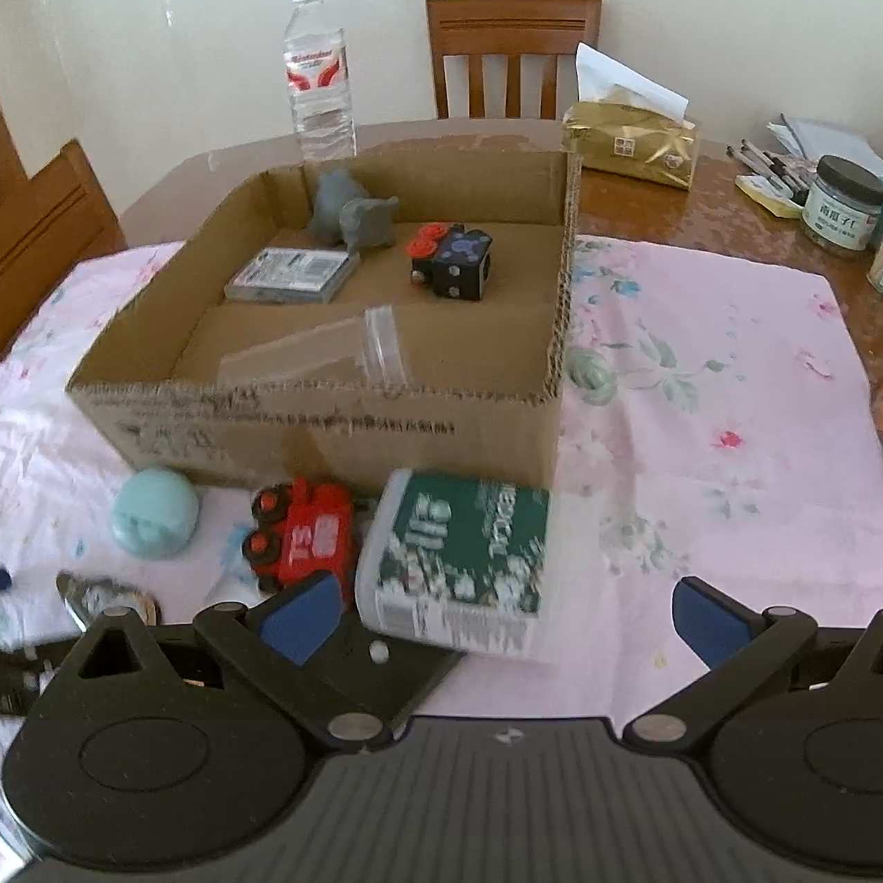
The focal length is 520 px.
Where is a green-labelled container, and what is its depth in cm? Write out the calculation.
Pixel: (457, 551)
Edge pixels: (361, 551), (543, 574)
Size in pixels = √((543 − 361)² + (574 − 551)²) = 183 px
Actual size ≈ 6.3 cm
Depth = focal length × actual size / size in pixels = 520 × 6.3 / 183 = 17.9 cm
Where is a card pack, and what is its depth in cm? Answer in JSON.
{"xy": [288, 276], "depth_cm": 31.4}
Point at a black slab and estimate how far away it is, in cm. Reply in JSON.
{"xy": [388, 669], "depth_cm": 19.0}
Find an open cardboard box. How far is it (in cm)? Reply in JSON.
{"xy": [333, 427], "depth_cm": 19.5}
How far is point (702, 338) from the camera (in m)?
0.30
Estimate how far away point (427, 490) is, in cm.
19.3
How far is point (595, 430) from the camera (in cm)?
26.5
